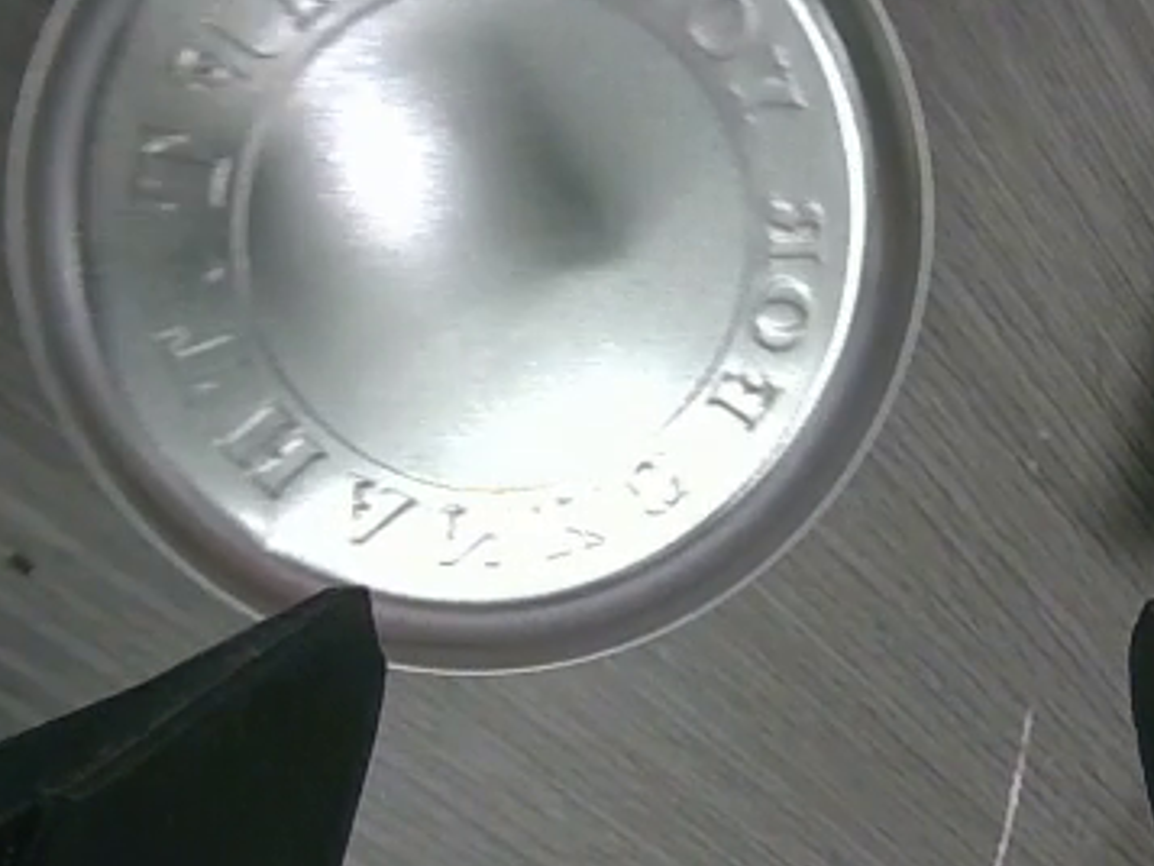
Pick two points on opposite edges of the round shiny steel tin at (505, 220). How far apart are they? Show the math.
Real size: about 14.5 cm
Endpoints: (40, 52), (900, 363)
Size in pixels = sqrt((900 - 40)^2 + (363 - 52)^2) = 915 px
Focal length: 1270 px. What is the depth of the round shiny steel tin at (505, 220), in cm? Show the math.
Distance from the camera = focal length * real size / size in pixels = 1270 * 14.5 / 915 = 20.1 cm
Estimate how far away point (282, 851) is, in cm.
12.0
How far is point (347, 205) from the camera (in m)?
0.19
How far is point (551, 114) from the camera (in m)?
0.20
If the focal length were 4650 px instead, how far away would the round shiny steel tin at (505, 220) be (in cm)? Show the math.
Distance from the camera = focal length * real size / size in pixels = 4650 * 14.5 / 915 = 73.7 cm
